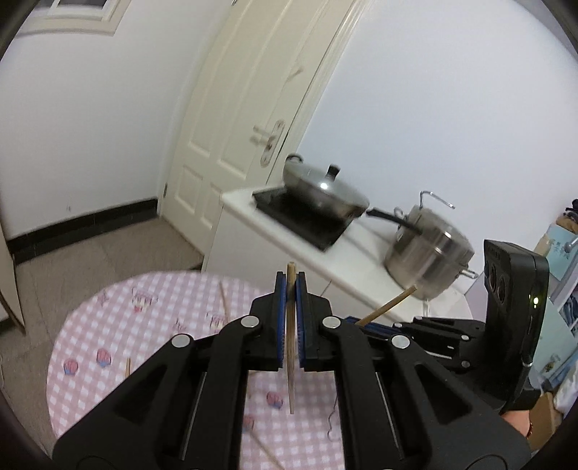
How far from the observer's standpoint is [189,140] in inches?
52.12

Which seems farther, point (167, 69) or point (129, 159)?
point (129, 159)

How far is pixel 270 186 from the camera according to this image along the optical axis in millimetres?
1071

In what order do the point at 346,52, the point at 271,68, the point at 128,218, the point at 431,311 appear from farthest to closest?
the point at 128,218, the point at 271,68, the point at 346,52, the point at 431,311

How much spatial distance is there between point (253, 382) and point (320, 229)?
1.491 feet

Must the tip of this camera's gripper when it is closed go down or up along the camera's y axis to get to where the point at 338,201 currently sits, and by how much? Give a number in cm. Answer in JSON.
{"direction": "up", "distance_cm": 9.4}

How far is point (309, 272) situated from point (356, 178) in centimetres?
54.2

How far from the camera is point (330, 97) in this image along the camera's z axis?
891mm

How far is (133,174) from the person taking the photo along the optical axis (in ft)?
4.25

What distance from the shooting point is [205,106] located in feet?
3.96

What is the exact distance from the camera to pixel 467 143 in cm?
67.8

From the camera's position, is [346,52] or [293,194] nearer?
[293,194]

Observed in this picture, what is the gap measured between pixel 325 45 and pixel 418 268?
40.98 inches

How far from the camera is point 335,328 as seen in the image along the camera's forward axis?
0.245 ft

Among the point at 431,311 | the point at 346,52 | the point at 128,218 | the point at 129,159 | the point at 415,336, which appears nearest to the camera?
the point at 415,336

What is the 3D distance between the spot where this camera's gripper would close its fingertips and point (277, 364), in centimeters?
6.6

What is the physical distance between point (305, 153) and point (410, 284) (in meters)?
0.72

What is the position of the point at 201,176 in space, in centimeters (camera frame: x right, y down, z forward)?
(-57.6, -29.7, 134.1)

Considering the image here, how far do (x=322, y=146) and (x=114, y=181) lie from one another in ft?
4.53

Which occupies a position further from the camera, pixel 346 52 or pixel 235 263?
pixel 346 52

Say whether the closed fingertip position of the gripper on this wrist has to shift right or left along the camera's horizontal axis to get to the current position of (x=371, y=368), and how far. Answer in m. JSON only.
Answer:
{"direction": "right", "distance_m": 0.025}

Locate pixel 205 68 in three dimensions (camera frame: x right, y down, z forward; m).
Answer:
(-0.565, -1.019, 1.142)

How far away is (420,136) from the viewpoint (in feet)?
2.52

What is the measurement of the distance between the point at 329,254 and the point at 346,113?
64.0 centimetres

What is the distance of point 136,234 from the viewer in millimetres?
1323

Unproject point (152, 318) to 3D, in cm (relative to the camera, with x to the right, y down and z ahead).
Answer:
(-23.6, 16.3, 30.5)

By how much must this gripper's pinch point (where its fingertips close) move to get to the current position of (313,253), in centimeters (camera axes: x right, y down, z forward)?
(6.2, 4.6, 46.4)
